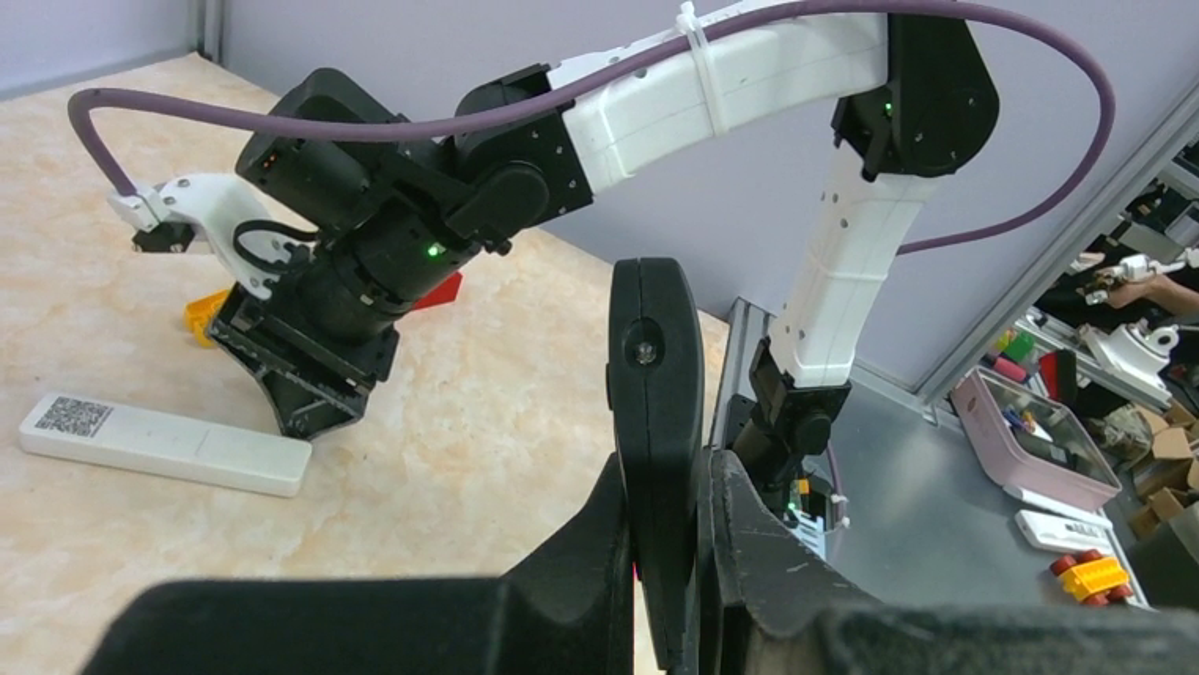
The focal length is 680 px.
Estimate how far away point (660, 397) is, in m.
0.101
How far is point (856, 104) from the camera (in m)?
0.426
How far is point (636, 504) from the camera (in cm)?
10.5
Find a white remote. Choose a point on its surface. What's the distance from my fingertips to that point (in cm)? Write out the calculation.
Where the fingertips would meet: pixel (678, 466), depth ≈ 14.9 cm
White remote: pixel (76, 428), depth ≈ 40.0 cm
Forward = object depth − fingertip depth = 40.0 − 14.9 = 25.1 cm
Right of the fingertips ≈ -35.9 cm
Down from the fingertips ≈ 1.1 cm
Straight-line distance = √(forward² + right² + down²) = √(25.1² + (-35.9)² + 1.1²) = 43.8 cm
